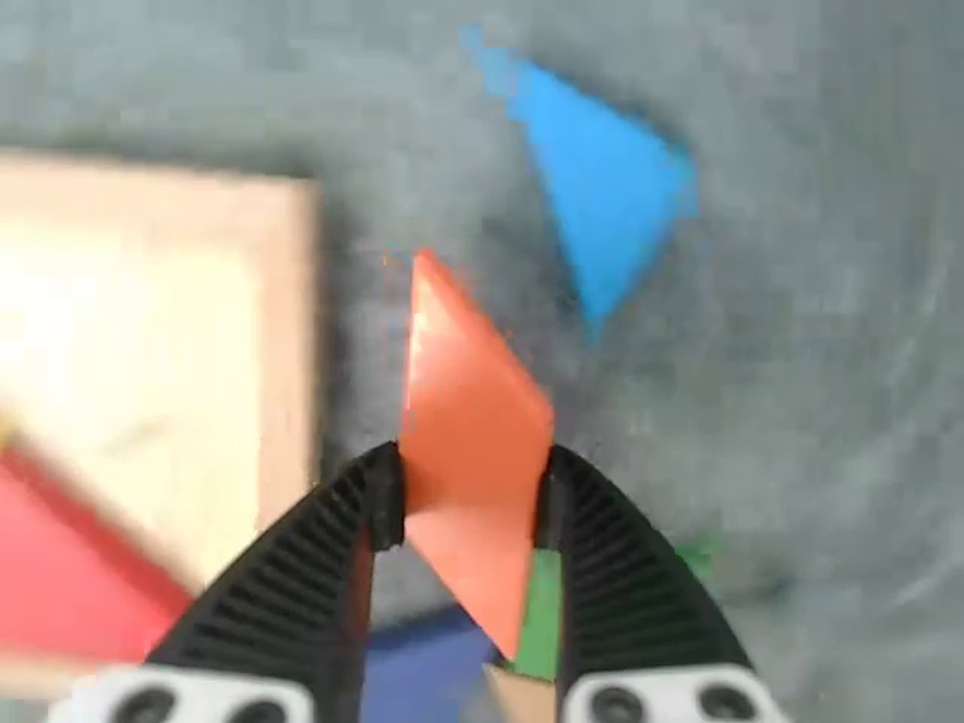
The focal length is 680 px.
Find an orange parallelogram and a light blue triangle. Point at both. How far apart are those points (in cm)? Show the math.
Orange parallelogram: pixel (470, 416), depth ≈ 11.7 cm
Light blue triangle: pixel (606, 181), depth ≈ 11.9 cm
Gap across the image ≈ 4.7 cm
Depth gap = 11.9 - 11.7 = 0.2 cm
Distance = √(gap across the image² + depth gap²) = √(4.7² + 0.2²) = 4.7 cm
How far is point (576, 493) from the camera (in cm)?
11.2
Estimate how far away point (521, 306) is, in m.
0.135
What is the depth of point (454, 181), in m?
0.126
